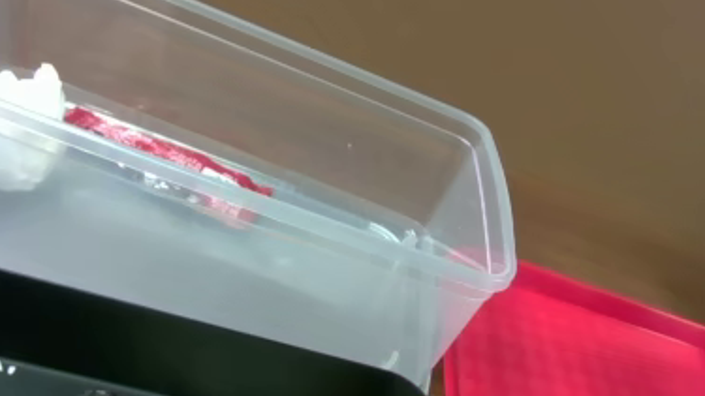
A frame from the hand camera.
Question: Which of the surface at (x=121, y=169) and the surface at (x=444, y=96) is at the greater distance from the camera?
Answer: The surface at (x=444, y=96)

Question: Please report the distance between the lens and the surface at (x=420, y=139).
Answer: Roughly 16.2 inches

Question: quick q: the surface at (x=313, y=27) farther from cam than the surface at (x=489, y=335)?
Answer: Yep

